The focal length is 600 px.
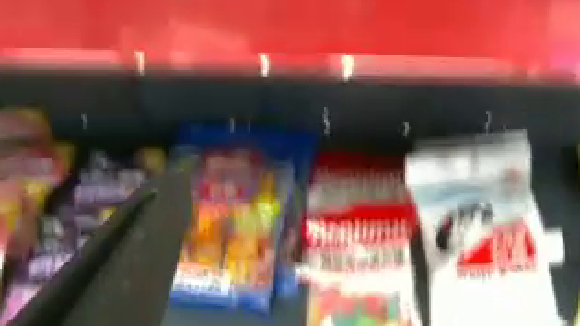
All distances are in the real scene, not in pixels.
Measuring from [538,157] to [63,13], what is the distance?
58.4cm

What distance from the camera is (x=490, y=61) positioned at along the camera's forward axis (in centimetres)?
26.9

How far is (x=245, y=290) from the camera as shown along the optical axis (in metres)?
0.621

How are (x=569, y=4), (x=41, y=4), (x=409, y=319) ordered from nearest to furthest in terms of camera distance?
(x=569, y=4) → (x=41, y=4) → (x=409, y=319)

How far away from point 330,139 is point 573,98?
0.969 feet

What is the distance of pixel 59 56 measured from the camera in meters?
0.309

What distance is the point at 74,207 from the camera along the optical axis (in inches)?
29.48

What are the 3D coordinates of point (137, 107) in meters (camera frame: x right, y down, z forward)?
(-0.183, -0.065, 0.783)

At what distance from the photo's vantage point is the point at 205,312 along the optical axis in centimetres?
63.5

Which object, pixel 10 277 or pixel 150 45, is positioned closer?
pixel 150 45

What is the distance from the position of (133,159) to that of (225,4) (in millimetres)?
522

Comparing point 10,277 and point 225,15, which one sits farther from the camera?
point 10,277

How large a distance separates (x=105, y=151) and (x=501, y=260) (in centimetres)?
50.5

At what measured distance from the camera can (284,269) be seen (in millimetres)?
647

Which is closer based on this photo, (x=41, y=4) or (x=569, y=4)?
(x=569, y=4)

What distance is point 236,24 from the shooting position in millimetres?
286

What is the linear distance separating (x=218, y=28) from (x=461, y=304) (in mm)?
411

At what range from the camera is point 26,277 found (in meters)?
0.693

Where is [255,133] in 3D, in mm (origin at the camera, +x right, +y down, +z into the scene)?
(-40, -34, 757)

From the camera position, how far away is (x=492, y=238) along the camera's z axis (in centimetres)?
60.5

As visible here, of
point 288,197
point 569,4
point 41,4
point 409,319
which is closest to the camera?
point 569,4

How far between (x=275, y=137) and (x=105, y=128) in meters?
0.224

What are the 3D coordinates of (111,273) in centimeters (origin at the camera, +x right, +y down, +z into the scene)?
(-2.6, 1.7, 9.3)
